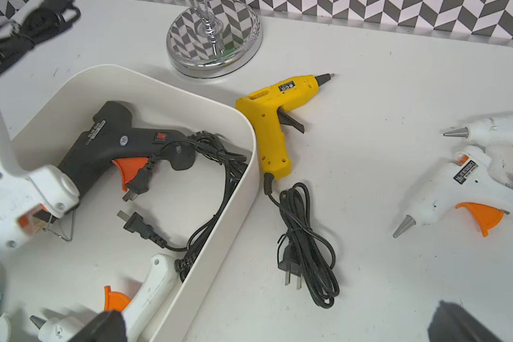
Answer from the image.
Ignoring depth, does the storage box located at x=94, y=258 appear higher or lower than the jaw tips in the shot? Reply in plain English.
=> In the shot, the storage box located at x=94, y=258 appears higher than the jaw tips.
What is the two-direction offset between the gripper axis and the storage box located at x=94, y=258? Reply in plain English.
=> The in-plane displacement from the gripper axis to the storage box located at x=94, y=258 amounts to 16.9 centimetres to the left and 16.9 centimetres down.
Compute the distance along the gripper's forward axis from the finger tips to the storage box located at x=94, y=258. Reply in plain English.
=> Along the gripper's pointing direction, the storage box located at x=94, y=258 lies ahead of the fingertips by 17.9 centimetres.
